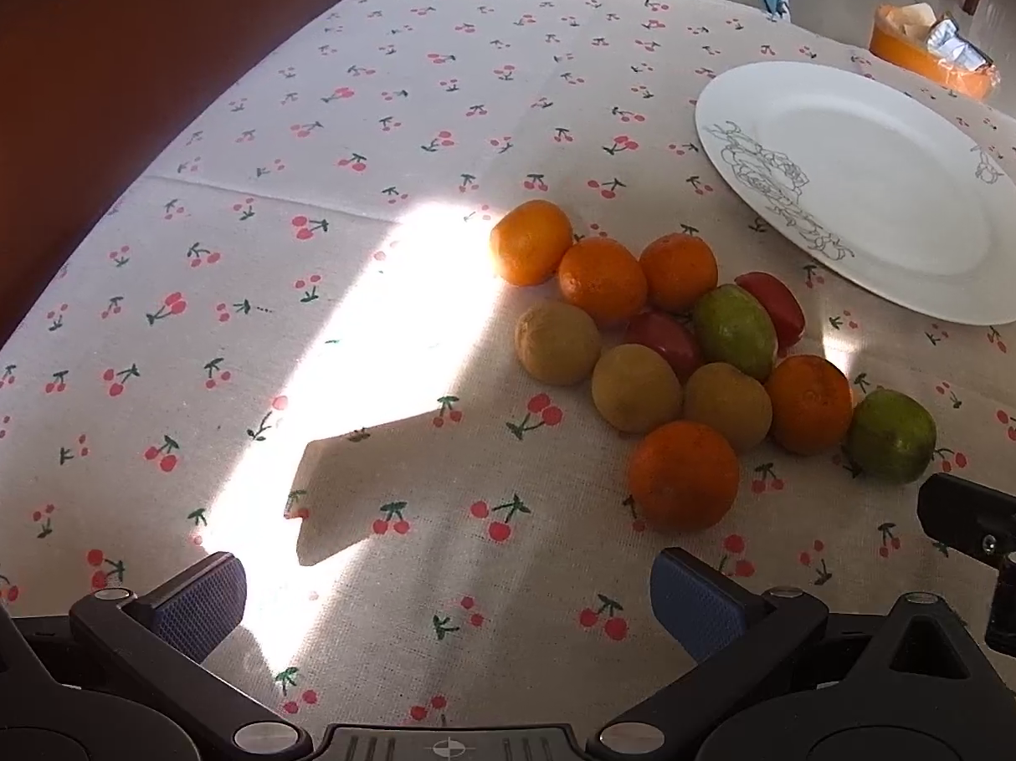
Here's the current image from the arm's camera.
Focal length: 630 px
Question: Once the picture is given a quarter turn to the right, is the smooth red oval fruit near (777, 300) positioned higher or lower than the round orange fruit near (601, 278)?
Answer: lower

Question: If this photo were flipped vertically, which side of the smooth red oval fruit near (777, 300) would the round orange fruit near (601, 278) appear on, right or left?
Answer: left

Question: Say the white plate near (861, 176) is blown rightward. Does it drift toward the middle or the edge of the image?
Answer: the edge

